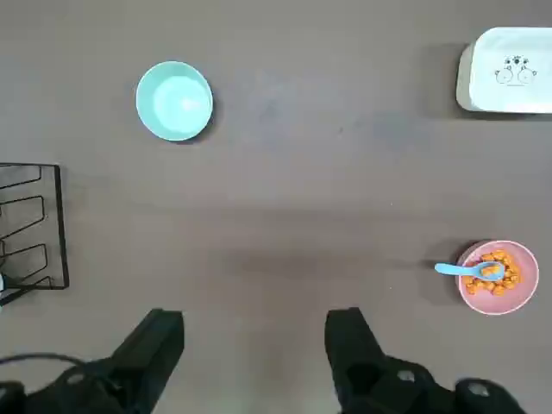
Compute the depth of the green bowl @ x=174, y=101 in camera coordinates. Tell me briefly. The depth of the green bowl @ x=174, y=101 is 55.6 cm.
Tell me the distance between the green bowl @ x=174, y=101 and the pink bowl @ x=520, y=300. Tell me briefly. From the green bowl @ x=174, y=101 to the pink bowl @ x=520, y=300 it is 68.5 cm.
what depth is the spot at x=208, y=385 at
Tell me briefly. The distance between the lens and the spot at x=208, y=385 is 66.1 cm.
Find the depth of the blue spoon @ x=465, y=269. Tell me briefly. The camera is separated from the blue spoon @ x=465, y=269 by 55.7 cm.
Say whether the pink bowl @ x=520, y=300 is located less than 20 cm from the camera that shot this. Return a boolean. false
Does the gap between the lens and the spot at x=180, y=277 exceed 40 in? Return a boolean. false
